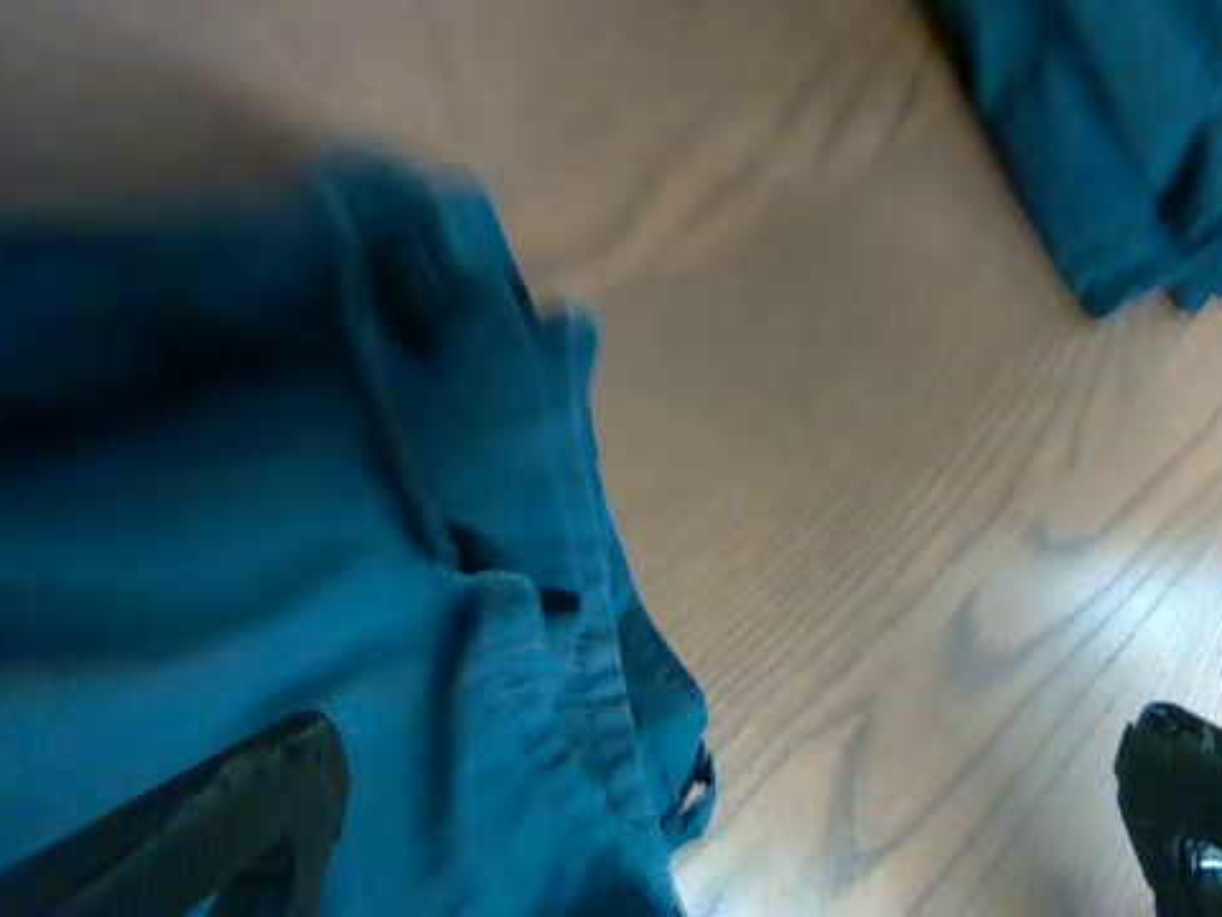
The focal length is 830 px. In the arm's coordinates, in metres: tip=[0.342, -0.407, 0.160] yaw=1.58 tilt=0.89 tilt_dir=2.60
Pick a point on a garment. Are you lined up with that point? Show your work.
Garment: pixel (260, 520)
Spot straight below the gripper: (446, 714)
Gap right in the picture ≈ -0.044 m
Gap up in the picture ≈ 0.042 m
Picture right, in the arm's axes = (cos(yaw), sin(yaw)) = (cos(1.58), sin(1.58)) = (-0.009, 1.000)
Picture up, in the arm's axes = (-sin(yaw), cos(yaw)) = (-1.000, -0.009)
Move = gap right × picture right + gap up × picture up = -0.044 × (-0.009, 1.000) + 0.042 × (-1.000, -0.009) = (-0.042, -0.044) m
Target = tip + move = (0.342, -0.407) + (-0.042, -0.044) = (0.300, -0.451) m
Length of the move = √((-0.042)² + (-0.044)²) = 0.061 m
Lined up (within 0.02 m)? 0.061 ≥ 0.02, so no
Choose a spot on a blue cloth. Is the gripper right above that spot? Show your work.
Blue cloth: pixel (1144, 100)
Spot straight below the gripper: (446, 714)
Gap right in the picture ≈ 0.305 m
Gap up in the picture ≈ 0.291 m
Picture right, in the arm's axes = (cos(yaw), sin(yaw)) = (cos(1.58), sin(1.58)) = (-0.009, 1.000)
Picture up, in the arm's axes = (-sin(yaw), cos(yaw)) = (-1.000, -0.009)
Move = gap right × picture right + gap up × picture up = 0.305 × (-0.009, 1.000) + 0.291 × (-1.000, -0.009) = (-0.294, 0.302) m
Target = tip + move = (0.342, -0.407) + (-0.294, 0.302) = (0.048, -0.105) m
Length of the move = √((-0.294)² + 0.302²) = 0.421 m
Lined up (within 0.02 m)? 0.421 ≥ 0.02, so no
